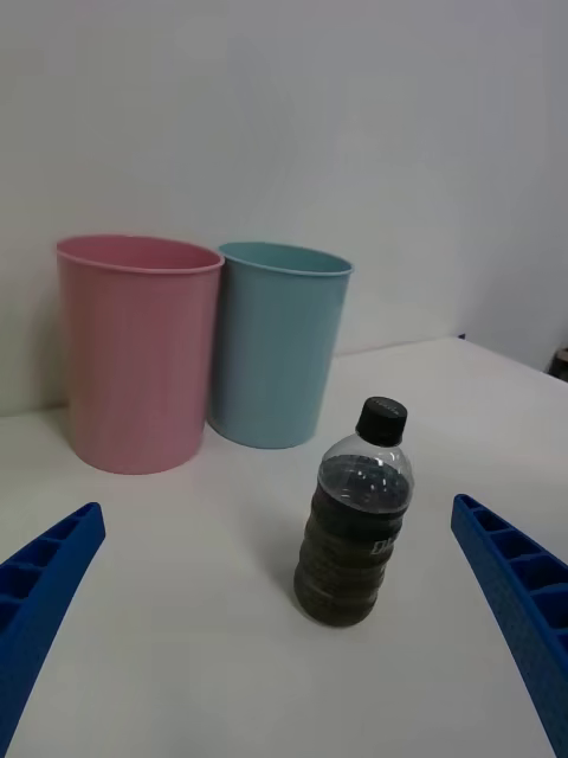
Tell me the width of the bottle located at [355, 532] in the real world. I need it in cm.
About 6.5 centimetres.
